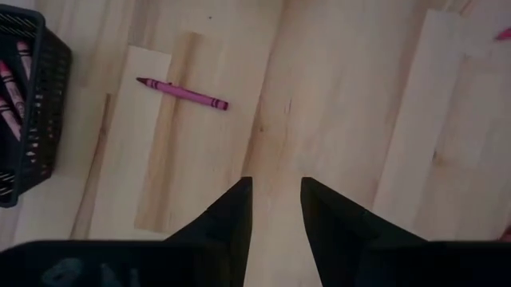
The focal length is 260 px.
- The black basket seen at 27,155: left or right of the hand? Format: JSON
- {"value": "left"}
- how about the magenta crayon seen at 181,92, up or down from the gripper's centerline in the gripper cam? Format: JSON
- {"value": "up"}
- wrist view, fingers at the pale pink crayon seen at 24,50, up or down? Format: JSON
- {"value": "up"}
- Along the gripper's pointing direction, how far is the fingertip plane from the black basket? Answer in inches. Format: JSON
- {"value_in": 3.8}
- The pale pink crayon seen at 24,50, left or right of the fingertips, and how much? Answer in inches. Format: JSON Positive means right.
- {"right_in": -9.0}
- how much to nudge the hand left or right for the magenta crayon seen at 181,92
Answer in inches. Format: JSON Count right as positive.
- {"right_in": -3.3}
- What's the distance from my viewpoint to the pale pink crayon seen at 24,50? Answer in inches. Format: JSON
- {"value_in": 9.4}
